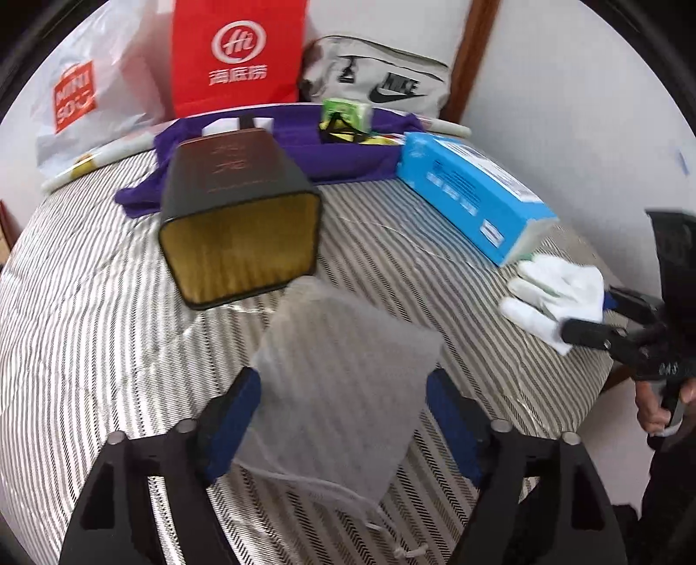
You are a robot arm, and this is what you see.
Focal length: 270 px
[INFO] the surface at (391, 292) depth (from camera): 17 cm
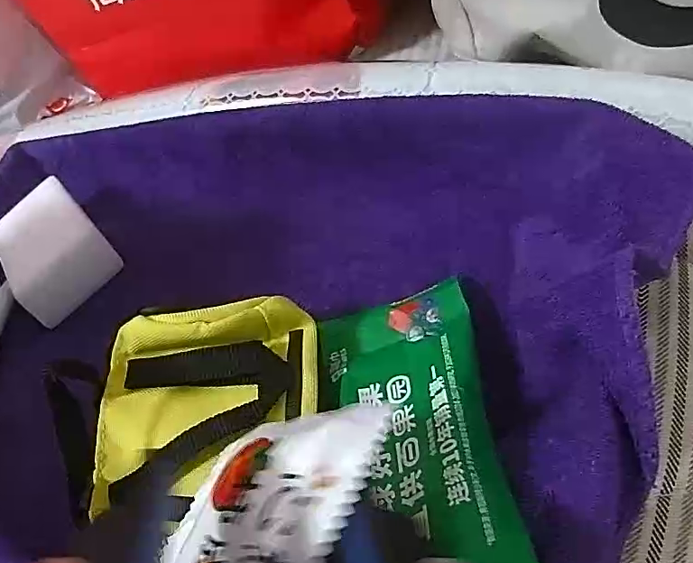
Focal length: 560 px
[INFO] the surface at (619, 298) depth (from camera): 12 cm
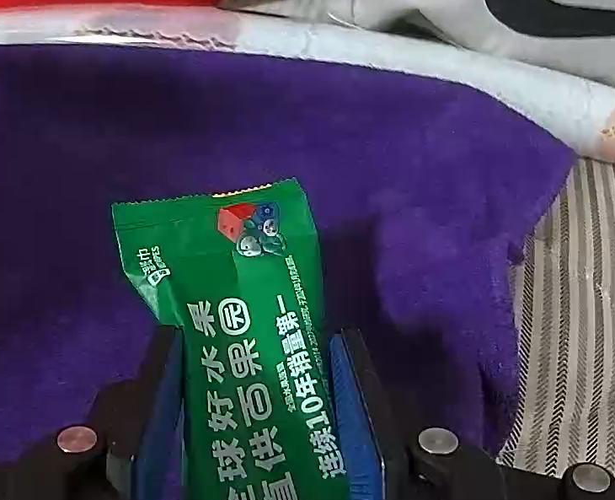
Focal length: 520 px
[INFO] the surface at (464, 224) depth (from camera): 16 cm
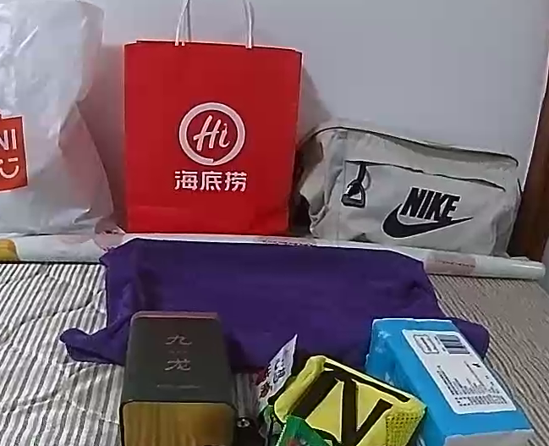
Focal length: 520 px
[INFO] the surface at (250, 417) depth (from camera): 40 cm
